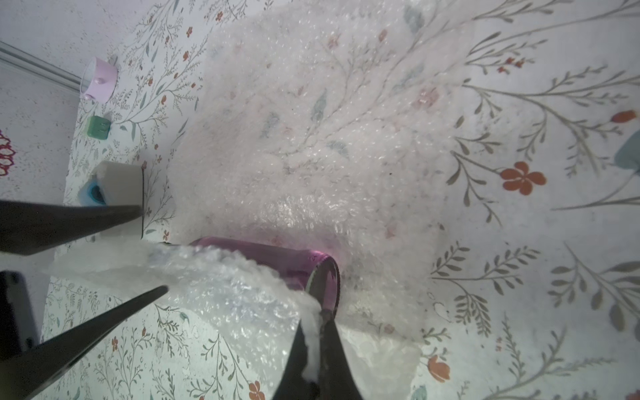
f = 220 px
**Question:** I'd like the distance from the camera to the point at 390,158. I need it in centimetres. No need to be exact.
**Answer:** 17 centimetres

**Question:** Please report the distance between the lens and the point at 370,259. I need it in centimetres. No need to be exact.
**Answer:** 17 centimetres

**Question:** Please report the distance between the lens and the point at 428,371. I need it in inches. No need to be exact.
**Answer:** 5 inches

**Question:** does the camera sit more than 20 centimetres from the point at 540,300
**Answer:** no

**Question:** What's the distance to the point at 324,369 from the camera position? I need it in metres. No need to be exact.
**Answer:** 0.07 metres

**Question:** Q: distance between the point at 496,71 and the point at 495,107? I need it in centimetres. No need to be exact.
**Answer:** 2 centimetres

